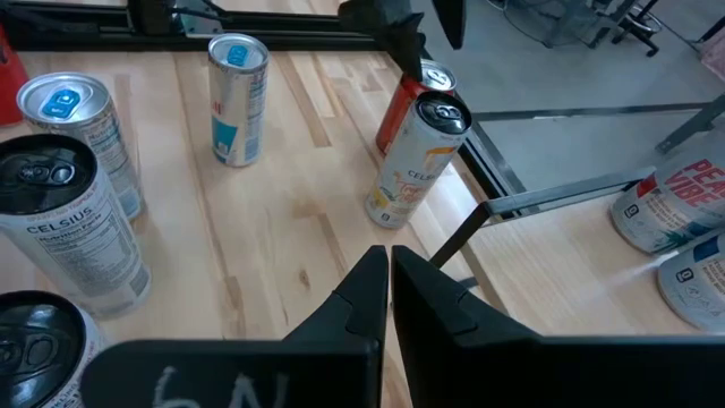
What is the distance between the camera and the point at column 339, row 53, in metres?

0.605 metres

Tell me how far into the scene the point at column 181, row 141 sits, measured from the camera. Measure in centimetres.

42.0 centimetres

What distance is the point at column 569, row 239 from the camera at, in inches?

11.1 inches

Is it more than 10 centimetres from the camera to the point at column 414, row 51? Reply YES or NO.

YES

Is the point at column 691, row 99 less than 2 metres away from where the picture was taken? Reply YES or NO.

NO

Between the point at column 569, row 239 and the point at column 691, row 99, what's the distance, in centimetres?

382.2 centimetres

